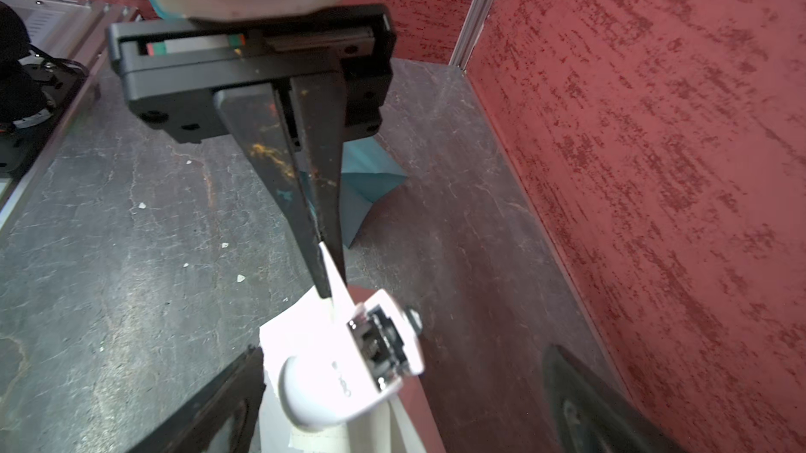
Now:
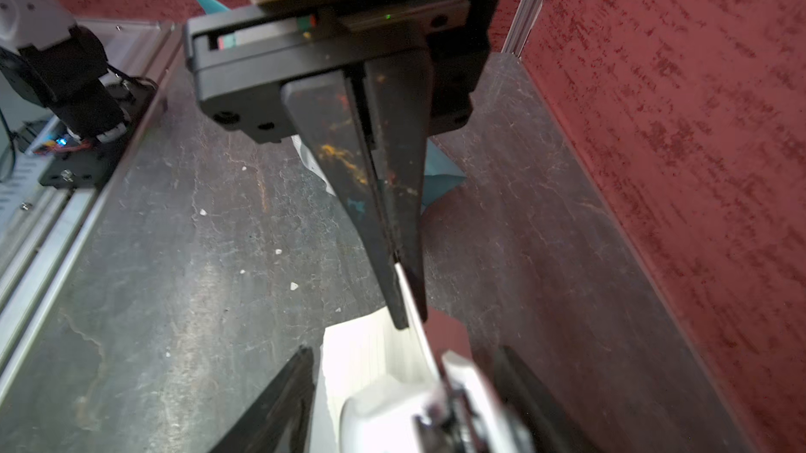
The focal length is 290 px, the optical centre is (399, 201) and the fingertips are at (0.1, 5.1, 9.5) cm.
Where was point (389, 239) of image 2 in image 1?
[313, 222]
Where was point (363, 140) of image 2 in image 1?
[290, 141]
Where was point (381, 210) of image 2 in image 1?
[306, 198]
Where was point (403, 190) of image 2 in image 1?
[324, 182]
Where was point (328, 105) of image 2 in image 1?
[259, 111]
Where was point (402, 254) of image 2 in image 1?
[324, 234]
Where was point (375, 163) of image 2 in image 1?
[299, 160]
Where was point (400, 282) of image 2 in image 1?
[324, 258]
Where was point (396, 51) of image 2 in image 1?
[315, 71]
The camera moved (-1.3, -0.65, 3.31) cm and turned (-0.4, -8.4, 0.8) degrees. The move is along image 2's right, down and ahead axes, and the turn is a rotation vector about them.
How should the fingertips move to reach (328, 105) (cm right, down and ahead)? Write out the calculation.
Match in image 1: (259, 111)
Lens distortion: small, but non-square pixels can throw off triangulation
Depth ≈ 8.7 cm
Right of the camera ≈ -2.1 cm
Down from the camera ≈ -2.7 cm
Offset = (right, down, depth) − fingertips = (-2.1, -2.7, 8.7) − (0.1, 5.1, 9.5) = (-2.2, -7.8, -0.8) cm
Between the fingers? no
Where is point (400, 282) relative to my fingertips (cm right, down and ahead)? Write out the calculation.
Match in image 1: (324, 258)
Lens distortion: small
Without the rotation = (324, 258) rotated by (0.4, 8.4, -0.8) degrees = (369, 255)
Shift in x = 369 − 400 = -31 px
Pixels from centre = 369 − 399 = -30 px
Depth = (focal length × move right − pixels from centre × move ahead) / shift = (290 × (-1.3) − (-30) × 3.31) / (-31) = (-377 − (-99.3)) / (-31) = -277.7 / (-31) = 9.0 cm
Right of the camera ≈ 0.0 cm
Down from the camera ≈ 2.3 cm
Offset = (right, down, depth) − fingertips = (0.0, 2.3, 9.0) − (0.1, 5.1, 9.5) = (-0.1, -2.8, -0.5) cm
Between the fingers? no
